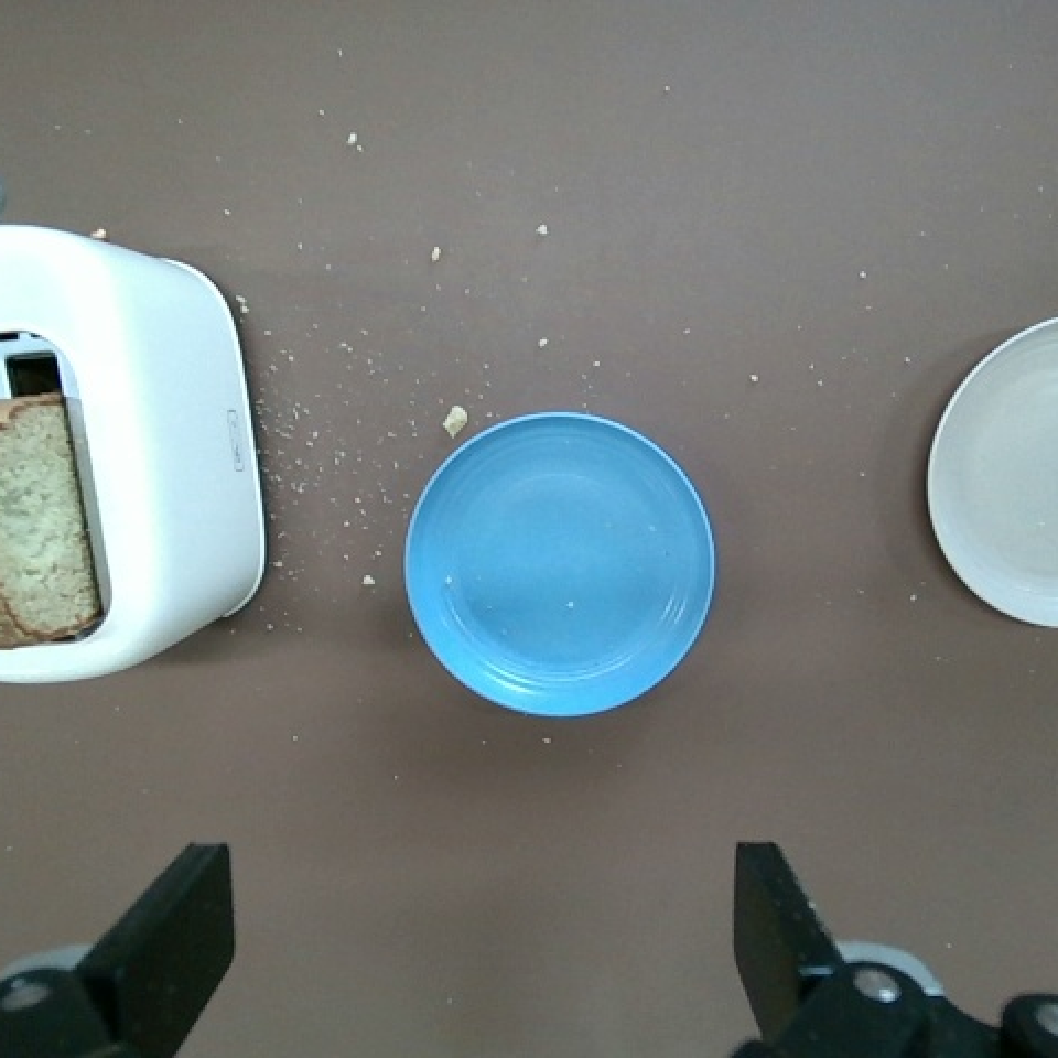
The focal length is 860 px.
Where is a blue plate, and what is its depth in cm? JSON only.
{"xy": [560, 545], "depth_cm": 56.3}
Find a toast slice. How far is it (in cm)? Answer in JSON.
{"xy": [1, 472], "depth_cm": 35.5}
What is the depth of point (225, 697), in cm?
59.2
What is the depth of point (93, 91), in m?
0.528
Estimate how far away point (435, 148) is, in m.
0.529
